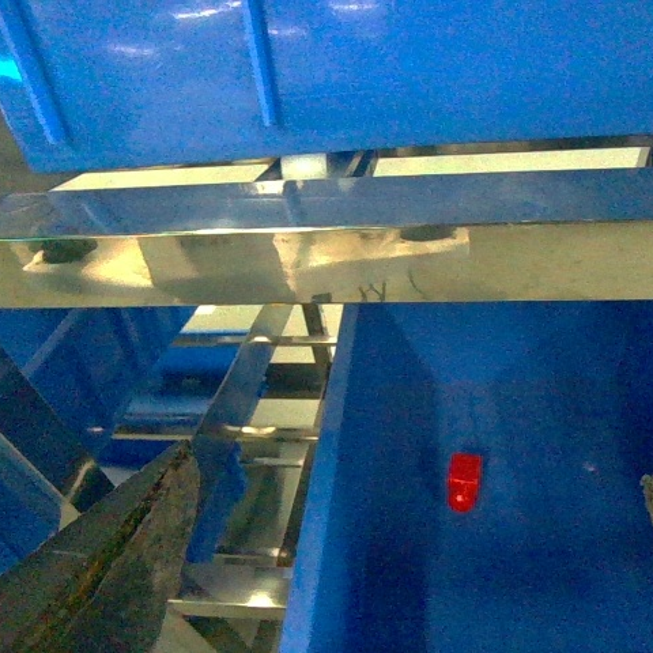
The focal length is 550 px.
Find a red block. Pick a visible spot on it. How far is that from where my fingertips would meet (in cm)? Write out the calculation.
Where the fingertips would meet: pixel (422, 463), depth ≈ 10.1 cm
Red block: pixel (463, 479), depth ≈ 56.3 cm
Forward = object depth - fingertip depth = 56.3 - 10.1 = 46.2 cm
Right of the fingertips ≈ 8.4 cm
Down from the fingertips ≈ 12.1 cm
Straight-line distance = sqrt(forward^2 + right^2 + down^2) = sqrt(46.2^2 + 8.4^2 + 12.1^2) = 48.5 cm
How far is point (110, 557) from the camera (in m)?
0.070
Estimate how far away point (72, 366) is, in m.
0.592
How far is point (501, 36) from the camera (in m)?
0.201
